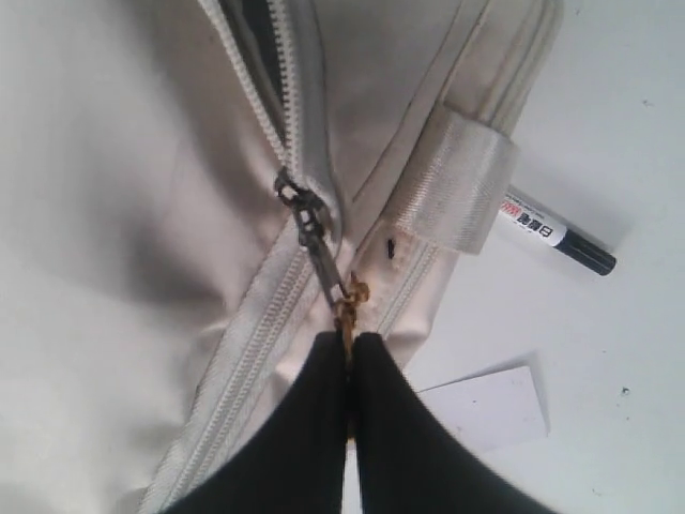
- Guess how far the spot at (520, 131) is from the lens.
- ~31.1 centimetres
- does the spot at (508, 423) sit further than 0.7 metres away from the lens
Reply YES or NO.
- NO
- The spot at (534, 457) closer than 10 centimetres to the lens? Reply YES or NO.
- NO
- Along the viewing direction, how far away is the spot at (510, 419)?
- ~32.2 centimetres
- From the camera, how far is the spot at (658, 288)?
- ~31.1 centimetres
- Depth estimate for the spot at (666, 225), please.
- ~30.7 centimetres
